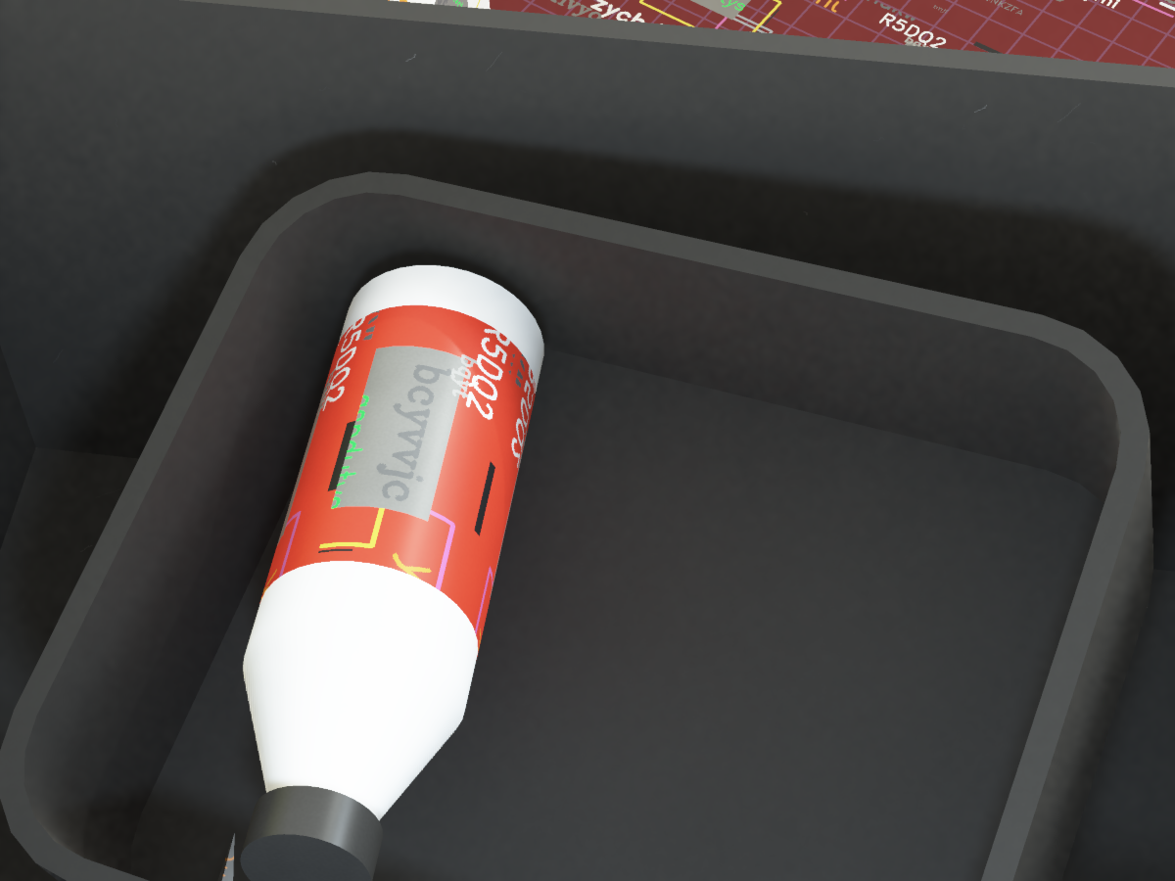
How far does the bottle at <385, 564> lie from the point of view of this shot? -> 58.5 centimetres
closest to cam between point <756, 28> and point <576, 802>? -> point <576, 802>
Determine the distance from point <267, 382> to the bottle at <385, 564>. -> 9.6 centimetres
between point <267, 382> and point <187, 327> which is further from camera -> point <187, 327>
